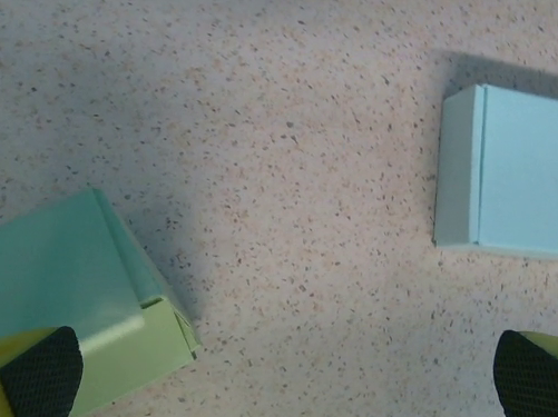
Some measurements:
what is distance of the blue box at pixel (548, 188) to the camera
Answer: Roughly 27.9 centimeters
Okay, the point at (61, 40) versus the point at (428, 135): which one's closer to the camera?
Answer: The point at (61, 40)
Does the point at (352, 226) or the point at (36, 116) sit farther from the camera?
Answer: The point at (352, 226)
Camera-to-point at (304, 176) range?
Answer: Roughly 28.2 centimeters
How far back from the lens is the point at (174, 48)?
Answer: Roughly 26.3 centimeters
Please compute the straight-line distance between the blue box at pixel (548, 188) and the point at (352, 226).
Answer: Roughly 12.9 centimeters
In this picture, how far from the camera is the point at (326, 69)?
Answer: Roughly 28.7 centimeters
